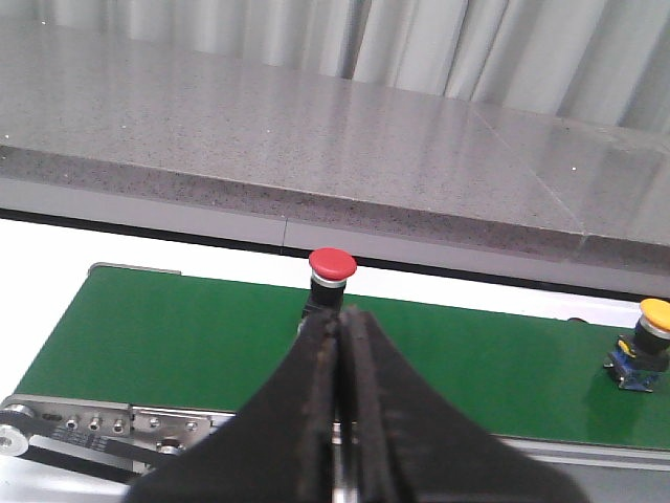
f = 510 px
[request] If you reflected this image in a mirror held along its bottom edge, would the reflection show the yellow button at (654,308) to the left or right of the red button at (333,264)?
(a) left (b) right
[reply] (b)
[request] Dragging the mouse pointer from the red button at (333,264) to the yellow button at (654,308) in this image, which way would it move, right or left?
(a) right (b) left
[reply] (a)
